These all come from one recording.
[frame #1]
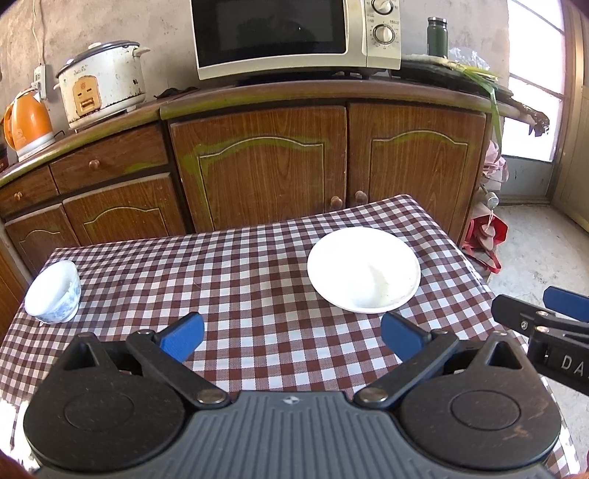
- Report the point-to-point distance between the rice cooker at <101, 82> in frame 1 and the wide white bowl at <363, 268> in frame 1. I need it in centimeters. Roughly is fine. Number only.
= 78
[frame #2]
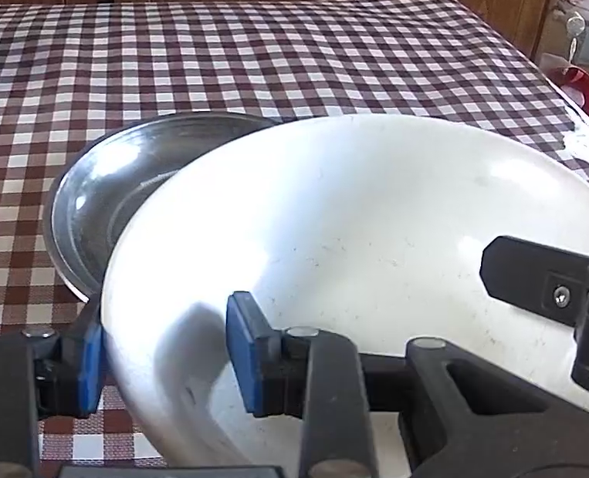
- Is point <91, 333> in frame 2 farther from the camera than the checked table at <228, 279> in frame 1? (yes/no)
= No.
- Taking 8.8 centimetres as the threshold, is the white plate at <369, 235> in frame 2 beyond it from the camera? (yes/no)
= Yes.
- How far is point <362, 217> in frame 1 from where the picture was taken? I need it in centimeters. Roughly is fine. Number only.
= 54
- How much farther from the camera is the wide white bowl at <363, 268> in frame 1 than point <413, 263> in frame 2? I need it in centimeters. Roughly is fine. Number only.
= 21
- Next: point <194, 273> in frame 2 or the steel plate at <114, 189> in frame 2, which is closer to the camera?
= point <194, 273> in frame 2
